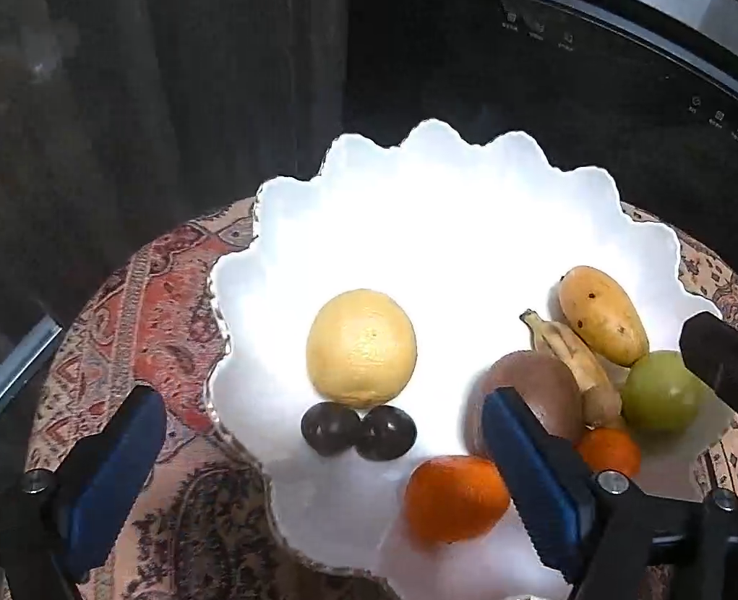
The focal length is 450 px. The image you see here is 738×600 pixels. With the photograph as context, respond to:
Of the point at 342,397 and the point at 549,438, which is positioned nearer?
the point at 549,438

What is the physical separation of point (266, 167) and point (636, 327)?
42.6 cm

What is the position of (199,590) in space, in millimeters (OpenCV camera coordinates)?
(-78, 145, 173)

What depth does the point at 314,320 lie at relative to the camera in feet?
0.718

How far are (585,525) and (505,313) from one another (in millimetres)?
215

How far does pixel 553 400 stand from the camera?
0.192m

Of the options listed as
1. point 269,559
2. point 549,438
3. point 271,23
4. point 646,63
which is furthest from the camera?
point 271,23

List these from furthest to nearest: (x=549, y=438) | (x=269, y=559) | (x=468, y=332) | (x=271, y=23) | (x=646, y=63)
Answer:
(x=271, y=23)
(x=646, y=63)
(x=468, y=332)
(x=269, y=559)
(x=549, y=438)

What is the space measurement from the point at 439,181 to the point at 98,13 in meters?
0.262

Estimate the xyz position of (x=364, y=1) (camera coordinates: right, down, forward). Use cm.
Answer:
(0.3, -30.7, 38.7)

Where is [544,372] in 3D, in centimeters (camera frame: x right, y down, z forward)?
(8.4, 3.5, 20.0)

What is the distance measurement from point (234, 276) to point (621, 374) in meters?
0.224

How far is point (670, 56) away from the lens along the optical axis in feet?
0.917

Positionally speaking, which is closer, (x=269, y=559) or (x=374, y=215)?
(x=269, y=559)

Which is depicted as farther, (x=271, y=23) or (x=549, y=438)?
(x=271, y=23)

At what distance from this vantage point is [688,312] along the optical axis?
0.739 feet

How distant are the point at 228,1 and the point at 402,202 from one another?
245 mm

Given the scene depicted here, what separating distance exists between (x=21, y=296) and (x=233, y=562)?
0.254m

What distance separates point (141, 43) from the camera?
259 mm

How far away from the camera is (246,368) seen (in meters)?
0.192

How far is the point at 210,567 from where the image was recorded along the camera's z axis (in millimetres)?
181

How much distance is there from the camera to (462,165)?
11.21 inches

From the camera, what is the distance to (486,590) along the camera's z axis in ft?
0.485
